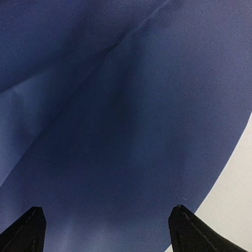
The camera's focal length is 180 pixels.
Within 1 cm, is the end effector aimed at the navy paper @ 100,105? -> No.
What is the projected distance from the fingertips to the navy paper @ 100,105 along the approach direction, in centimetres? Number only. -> 11.1
